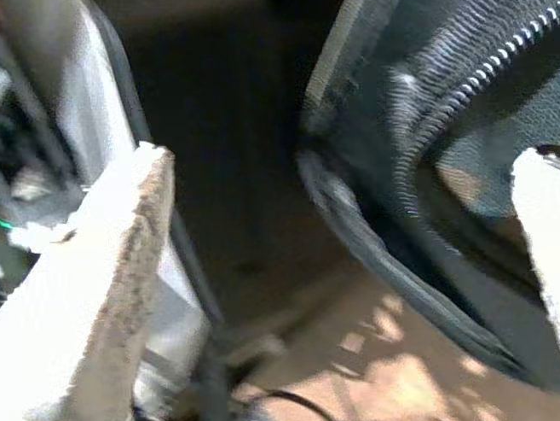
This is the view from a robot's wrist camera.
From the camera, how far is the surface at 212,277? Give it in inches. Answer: 11.0 in.
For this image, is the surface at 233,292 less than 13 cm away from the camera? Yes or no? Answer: No.
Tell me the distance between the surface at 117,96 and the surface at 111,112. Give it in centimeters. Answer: 1.4 cm.
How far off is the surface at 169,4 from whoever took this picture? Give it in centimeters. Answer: 21.0 cm.
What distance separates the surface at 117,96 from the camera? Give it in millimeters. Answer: 217 mm.
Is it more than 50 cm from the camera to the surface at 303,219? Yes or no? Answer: No.
